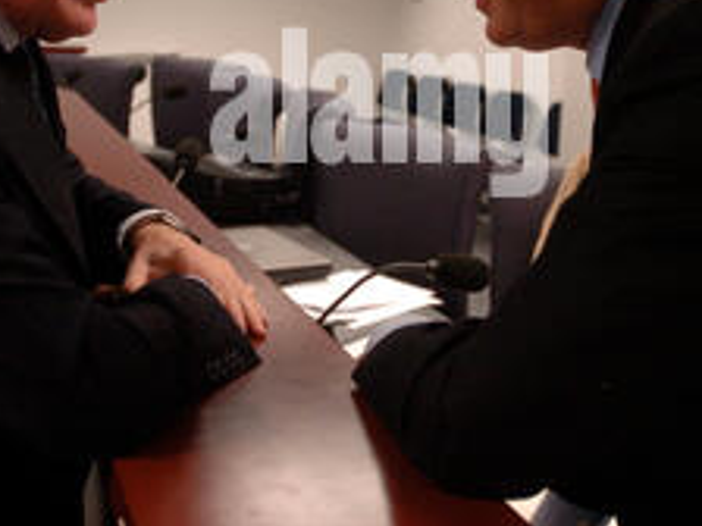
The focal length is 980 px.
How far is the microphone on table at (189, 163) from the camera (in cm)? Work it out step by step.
Opposite edges: (199, 140), (170, 181)
Real size ~ 11.3 cm
Apparent size = sqrt((199 - 170)**2 + (181 - 140)**2) = 50 px
Distance from the camera = focal length * real size / apparent size = 980 * 11.3 / 50 = 221.5 cm
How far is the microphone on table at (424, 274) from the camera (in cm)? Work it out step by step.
Opposite edges: (317, 316), (488, 283)
Real size ~ 24.4 cm
Apparent size = sqrt((488 - 317)**2 + (316 - 283)**2) = 174 px
Distance from the camera = focal length * real size / apparent size = 980 * 24.4 / 174 = 137.4 cm
